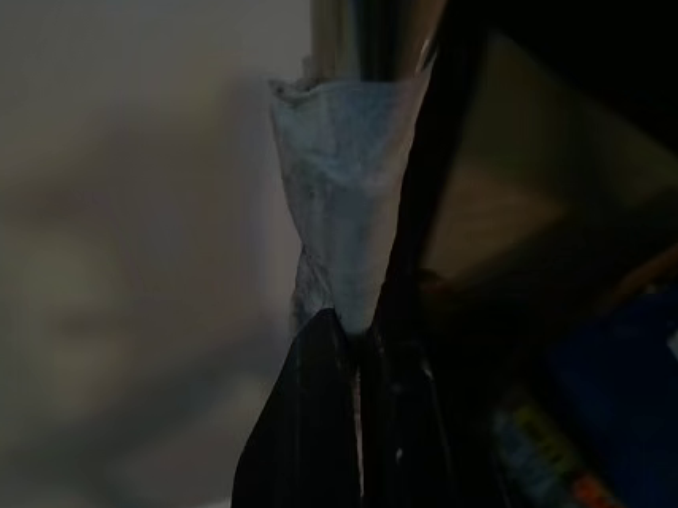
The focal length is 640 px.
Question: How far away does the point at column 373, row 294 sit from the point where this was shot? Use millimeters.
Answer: 89 mm

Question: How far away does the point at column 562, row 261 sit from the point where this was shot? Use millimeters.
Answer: 880 mm

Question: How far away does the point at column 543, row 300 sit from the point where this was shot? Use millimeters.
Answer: 854 mm

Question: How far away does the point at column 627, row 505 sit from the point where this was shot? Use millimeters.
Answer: 582 mm

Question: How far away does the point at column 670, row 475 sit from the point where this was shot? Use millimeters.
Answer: 567 mm

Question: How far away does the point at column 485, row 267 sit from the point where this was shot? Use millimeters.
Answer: 870 mm

